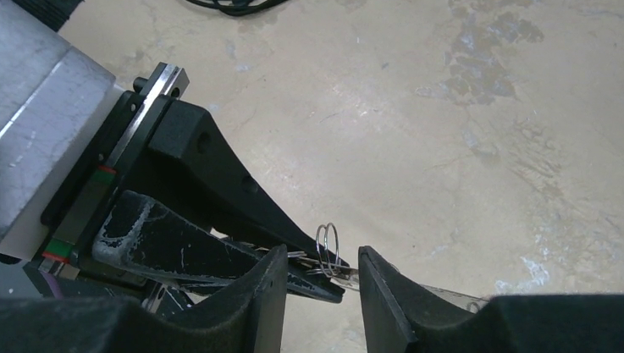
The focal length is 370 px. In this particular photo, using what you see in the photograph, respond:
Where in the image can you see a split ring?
(328, 250)

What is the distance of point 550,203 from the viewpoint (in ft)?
1.262

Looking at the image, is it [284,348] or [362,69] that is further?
[362,69]

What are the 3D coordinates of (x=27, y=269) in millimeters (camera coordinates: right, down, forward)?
(-359, 118, 475)

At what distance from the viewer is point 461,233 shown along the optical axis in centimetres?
39.5

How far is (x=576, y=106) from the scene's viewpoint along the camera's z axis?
1.334 ft

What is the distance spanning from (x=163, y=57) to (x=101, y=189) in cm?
48.2

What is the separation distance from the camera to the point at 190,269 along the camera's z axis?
0.431ft

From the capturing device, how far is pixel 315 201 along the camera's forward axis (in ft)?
1.431

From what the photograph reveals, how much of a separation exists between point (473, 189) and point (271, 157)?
0.242 meters

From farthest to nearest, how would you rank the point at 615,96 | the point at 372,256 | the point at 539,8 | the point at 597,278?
the point at 539,8 > the point at 615,96 > the point at 597,278 > the point at 372,256

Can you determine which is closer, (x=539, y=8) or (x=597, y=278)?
(x=597, y=278)

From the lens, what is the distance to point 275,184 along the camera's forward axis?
451mm

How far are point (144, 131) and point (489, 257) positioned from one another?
0.372 meters

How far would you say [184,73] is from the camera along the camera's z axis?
140 mm

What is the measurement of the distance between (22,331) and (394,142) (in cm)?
42.5

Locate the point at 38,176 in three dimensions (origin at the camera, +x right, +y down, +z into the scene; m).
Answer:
(-0.047, 0.000, 0.065)

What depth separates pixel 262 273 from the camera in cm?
10.5
